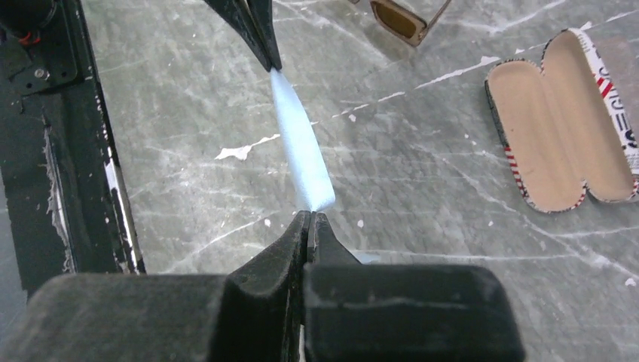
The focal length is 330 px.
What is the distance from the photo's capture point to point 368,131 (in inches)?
13.78

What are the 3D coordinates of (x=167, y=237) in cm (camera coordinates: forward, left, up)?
(33.7, 16.4, -6.1)

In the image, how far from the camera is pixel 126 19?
38.4 centimetres

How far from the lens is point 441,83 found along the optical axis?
35.7 centimetres

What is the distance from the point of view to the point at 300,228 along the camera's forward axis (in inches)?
4.63

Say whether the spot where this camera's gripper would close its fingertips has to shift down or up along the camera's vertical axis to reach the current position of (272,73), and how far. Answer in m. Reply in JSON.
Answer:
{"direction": "up", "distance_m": 0.089}

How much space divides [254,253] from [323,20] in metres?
0.27

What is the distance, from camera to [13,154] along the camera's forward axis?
354 millimetres

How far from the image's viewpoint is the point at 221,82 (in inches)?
14.39

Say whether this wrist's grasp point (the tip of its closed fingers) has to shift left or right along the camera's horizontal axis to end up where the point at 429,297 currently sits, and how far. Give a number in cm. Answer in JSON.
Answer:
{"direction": "right", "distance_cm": 1.6}

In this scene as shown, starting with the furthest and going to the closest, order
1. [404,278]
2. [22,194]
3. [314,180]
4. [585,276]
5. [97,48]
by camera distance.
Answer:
[97,48]
[22,194]
[585,276]
[314,180]
[404,278]

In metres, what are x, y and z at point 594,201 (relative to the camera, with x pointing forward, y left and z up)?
(0.329, -0.274, -0.023)

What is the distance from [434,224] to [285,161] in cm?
16.6

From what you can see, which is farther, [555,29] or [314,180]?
[555,29]

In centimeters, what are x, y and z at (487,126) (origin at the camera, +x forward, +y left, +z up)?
(34.7, -17.3, 5.7)

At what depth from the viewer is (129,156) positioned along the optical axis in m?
0.35

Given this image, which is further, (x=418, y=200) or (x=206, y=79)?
(x=206, y=79)

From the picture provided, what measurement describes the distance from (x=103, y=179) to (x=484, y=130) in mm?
411

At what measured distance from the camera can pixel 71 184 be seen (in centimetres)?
34.8

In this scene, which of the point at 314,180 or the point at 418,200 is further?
the point at 418,200

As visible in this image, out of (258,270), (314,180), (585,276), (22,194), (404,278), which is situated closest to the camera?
(404,278)

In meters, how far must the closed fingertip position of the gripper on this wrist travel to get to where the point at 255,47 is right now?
0.12

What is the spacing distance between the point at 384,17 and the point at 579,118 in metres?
0.22

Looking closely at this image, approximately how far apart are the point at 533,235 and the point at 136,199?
412 mm

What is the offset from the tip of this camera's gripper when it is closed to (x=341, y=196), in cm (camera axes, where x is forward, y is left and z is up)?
(19.0, -2.3, 0.1)

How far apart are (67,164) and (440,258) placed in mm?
408

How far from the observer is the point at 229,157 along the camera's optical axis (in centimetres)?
35.0
